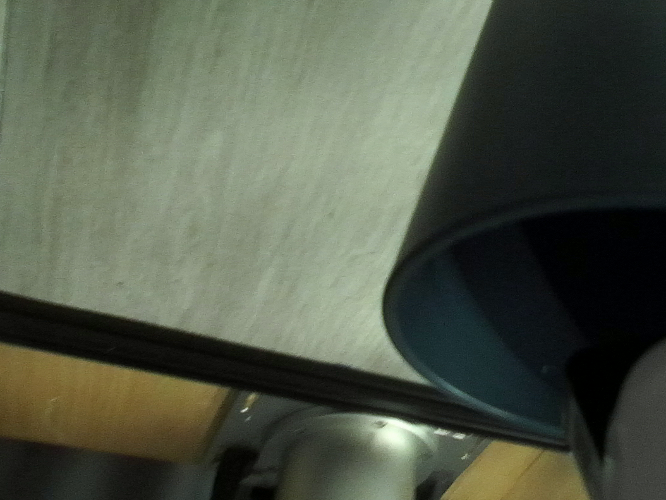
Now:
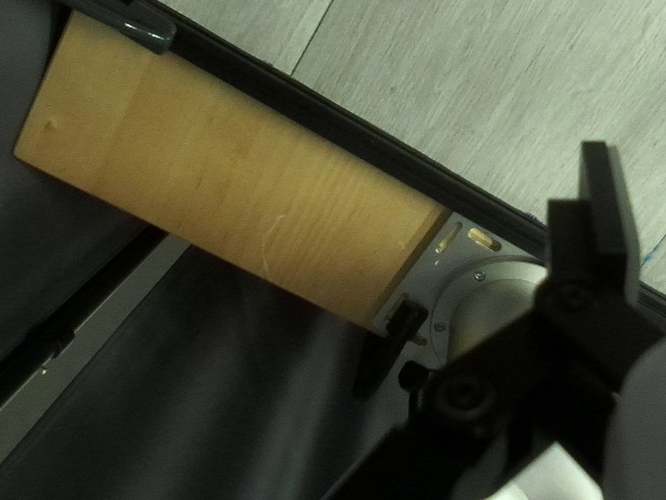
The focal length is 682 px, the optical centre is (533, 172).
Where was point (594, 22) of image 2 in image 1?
[350, 187]
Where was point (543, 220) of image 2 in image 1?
[361, 366]
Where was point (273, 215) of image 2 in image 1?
[44, 401]
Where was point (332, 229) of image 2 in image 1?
[118, 403]
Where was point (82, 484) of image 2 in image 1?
out of view
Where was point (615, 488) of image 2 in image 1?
on the gripper
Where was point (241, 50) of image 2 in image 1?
out of view
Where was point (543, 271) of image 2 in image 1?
[363, 424]
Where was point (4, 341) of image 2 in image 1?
out of view
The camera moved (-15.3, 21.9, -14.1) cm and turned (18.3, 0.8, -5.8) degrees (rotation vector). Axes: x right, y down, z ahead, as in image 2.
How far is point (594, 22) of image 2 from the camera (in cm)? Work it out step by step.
Match in image 1: (350, 187)
Lens distortion: small
Corrected for the turn = (350, 187) rotated by (-18.3, -0.8, 5.8) degrees = (317, 393)
Shift in y = 393 - 22 = 371 px
Pixels from centre = 393 - 172 = 221 px
Depth = (focal length · move down - pixels from centre · move ahead) / shift = (682 · 21.9 - 221 · (-14.1)) / 371 = (14935.8 - (-3116.1)) / 371 = 18051.9 / 371 = 48.7 cm
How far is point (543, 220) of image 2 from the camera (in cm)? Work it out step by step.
Match in image 1: (361, 366)
Lens distortion: small
Corrected for the turn = (361, 366) rotated by (-18.3, -0.8, 5.8) degrees = (289, 612)
Shift in y = 612 - 220 = 392 px
Pixels from centre = 612 - 172 = 440 px
Depth = (focal length · move down - pixels from centre · move ahead) / shift = (682 · 21.9 - 440 · (-14.1)) / 392 = (14935.8 - (-6204)) / 392 = 21139.8 / 392 = 53.9 cm
